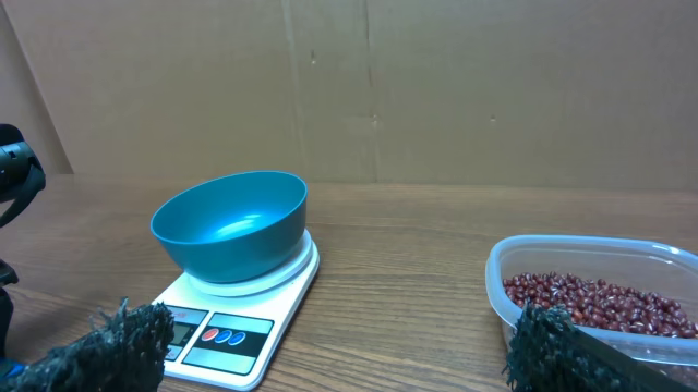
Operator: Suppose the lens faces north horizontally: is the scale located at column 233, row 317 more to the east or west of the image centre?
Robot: west
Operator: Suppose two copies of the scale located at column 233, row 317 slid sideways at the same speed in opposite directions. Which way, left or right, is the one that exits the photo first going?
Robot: left
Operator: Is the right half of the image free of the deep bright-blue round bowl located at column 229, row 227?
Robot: yes
